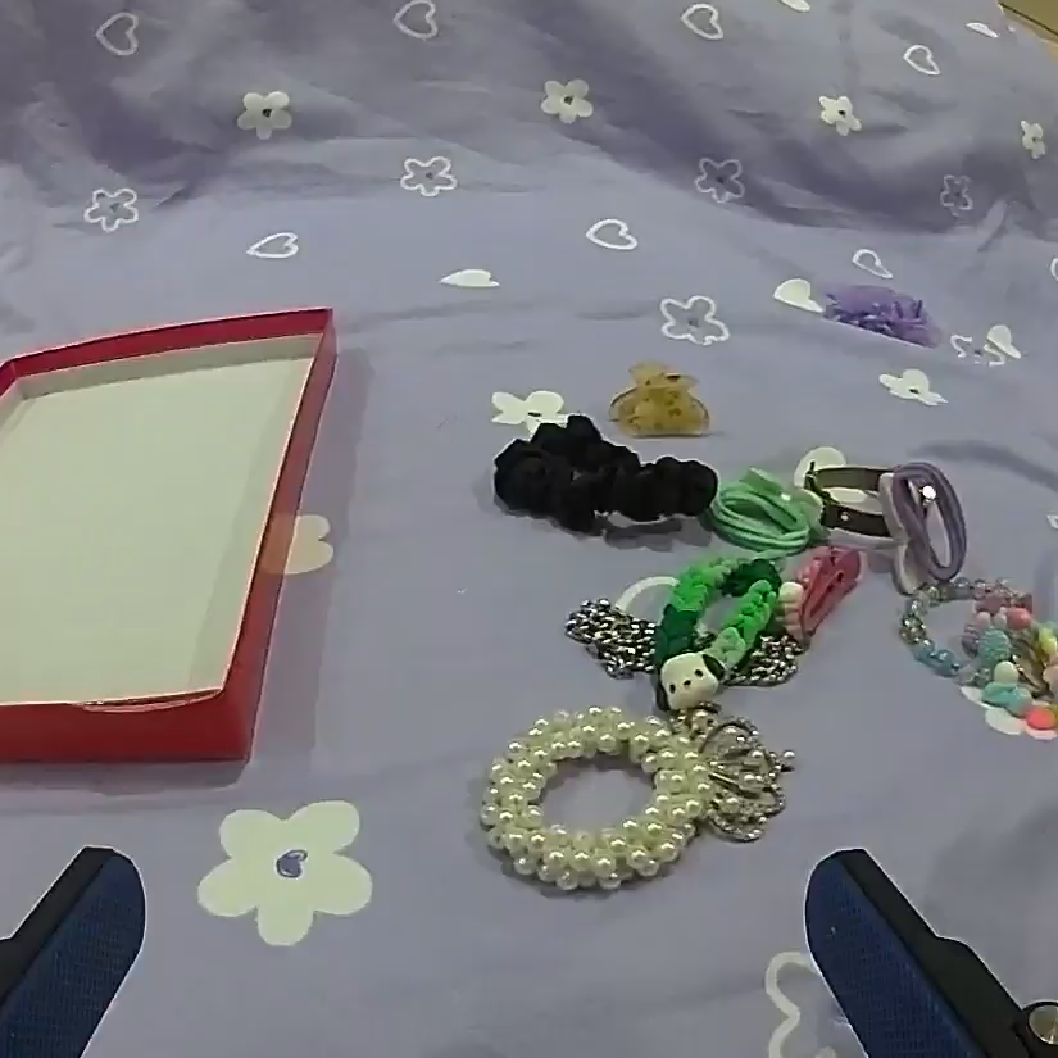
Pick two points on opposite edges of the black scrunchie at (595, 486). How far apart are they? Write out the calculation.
Actual span ~ 8.5 cm
Edges: (504, 448), (702, 517)
Span in the image = sqrt((702 - 504)**2 + (517 - 448)**2) = 210 px
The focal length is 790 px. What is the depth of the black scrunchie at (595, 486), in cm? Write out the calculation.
Depth = focal length * actual span / span in the image = 790 * 8.5 / 210 = 32.0 cm
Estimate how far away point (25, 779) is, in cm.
21.8
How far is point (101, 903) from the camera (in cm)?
9.3
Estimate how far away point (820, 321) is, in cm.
44.7
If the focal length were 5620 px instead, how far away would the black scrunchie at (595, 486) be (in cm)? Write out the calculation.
Depth = focal length * actual span / span in the image = 5620 * 8.5 / 210 = 227.5 cm
